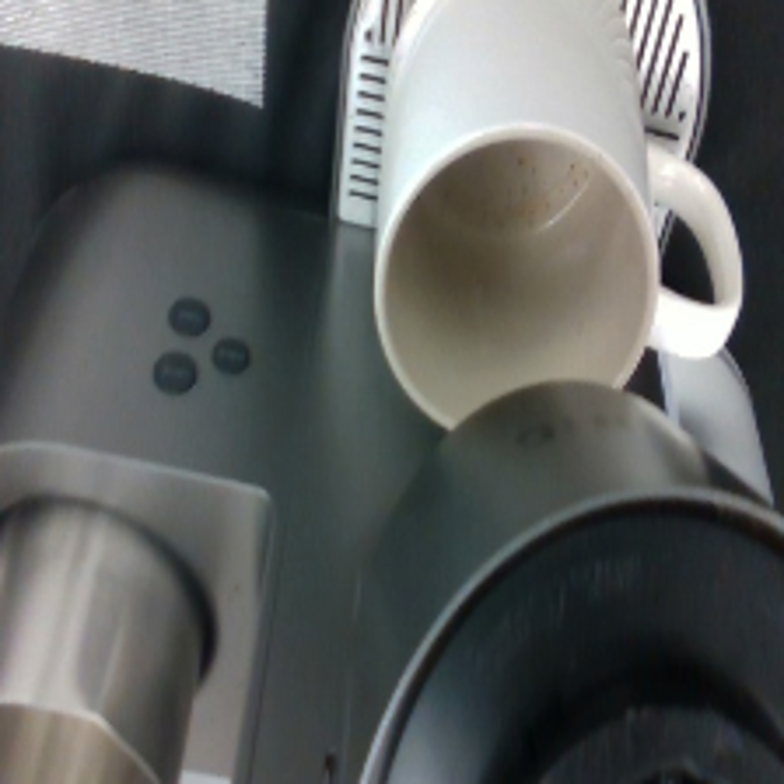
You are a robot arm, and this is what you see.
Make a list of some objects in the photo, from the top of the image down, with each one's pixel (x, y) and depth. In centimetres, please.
1. white slotted tray: [670, 40]; 34.0 cm
2. white mug: [519, 173]; 36.4 cm

